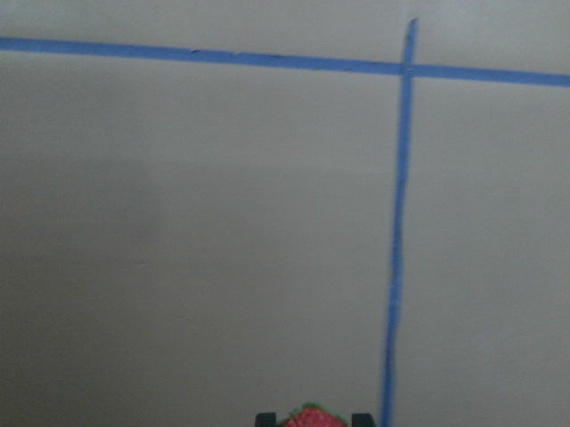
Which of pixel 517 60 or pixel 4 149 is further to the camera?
pixel 517 60

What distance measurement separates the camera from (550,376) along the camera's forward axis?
1.095 feet

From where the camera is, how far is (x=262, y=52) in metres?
0.32

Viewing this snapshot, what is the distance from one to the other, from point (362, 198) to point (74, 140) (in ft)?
0.74

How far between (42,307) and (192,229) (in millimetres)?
127

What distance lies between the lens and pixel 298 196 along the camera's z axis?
322 mm

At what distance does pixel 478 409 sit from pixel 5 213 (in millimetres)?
398

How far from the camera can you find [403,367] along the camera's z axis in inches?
12.87

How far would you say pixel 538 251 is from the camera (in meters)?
0.33

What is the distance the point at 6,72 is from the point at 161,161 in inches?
5.25

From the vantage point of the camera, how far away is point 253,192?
320 mm

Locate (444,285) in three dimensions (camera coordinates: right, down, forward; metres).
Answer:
(0.126, 0.055, 0.328)

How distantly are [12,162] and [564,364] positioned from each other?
0.46 meters

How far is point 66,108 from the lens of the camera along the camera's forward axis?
1.025 ft

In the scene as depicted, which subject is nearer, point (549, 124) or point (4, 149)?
point (4, 149)

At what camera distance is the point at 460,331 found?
12.96 inches

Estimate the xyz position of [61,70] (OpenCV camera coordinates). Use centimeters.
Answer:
(-17.0, -11.0, 31.2)

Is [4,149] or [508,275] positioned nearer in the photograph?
[4,149]

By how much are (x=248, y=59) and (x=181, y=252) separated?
0.16 metres

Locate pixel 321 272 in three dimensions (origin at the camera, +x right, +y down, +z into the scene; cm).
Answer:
(2.8, 4.4, 32.3)

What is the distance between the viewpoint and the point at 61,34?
31.2 centimetres
